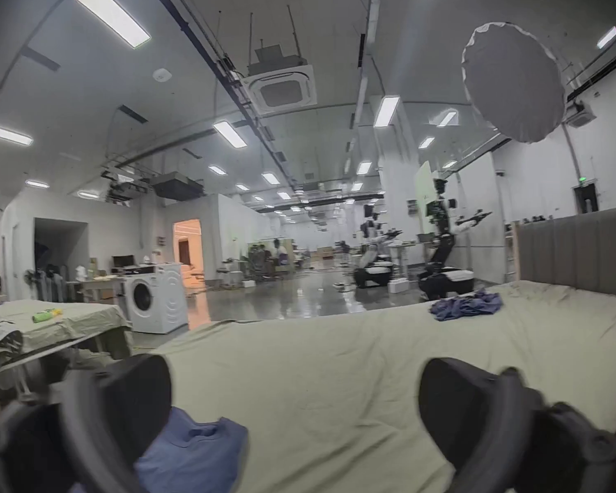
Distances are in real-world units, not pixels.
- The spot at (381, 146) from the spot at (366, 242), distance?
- It comes to 356 cm.
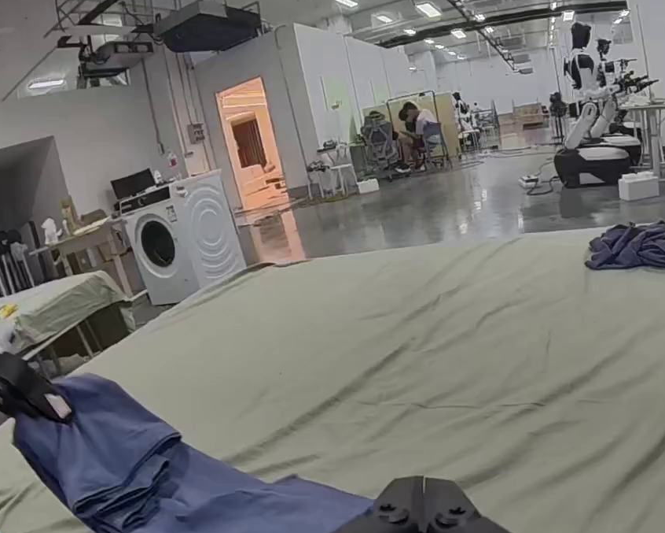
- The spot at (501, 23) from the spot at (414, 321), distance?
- It comes to 761 cm.
